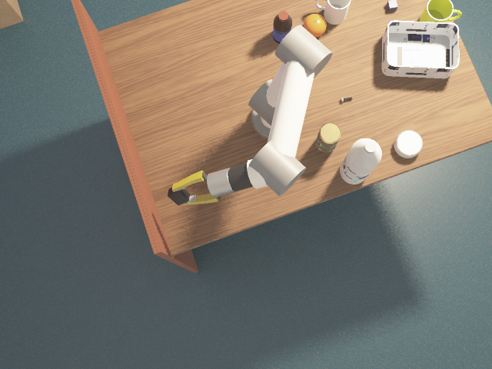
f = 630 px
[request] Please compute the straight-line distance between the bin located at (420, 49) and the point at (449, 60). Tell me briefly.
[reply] 0.3 feet or so.
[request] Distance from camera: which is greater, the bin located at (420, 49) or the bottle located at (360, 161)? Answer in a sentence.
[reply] The bin is farther.
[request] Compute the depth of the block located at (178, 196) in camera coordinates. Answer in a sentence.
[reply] I'd say 5.8 feet.
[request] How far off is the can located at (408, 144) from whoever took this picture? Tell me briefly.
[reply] Somewhere near 6.5 feet.
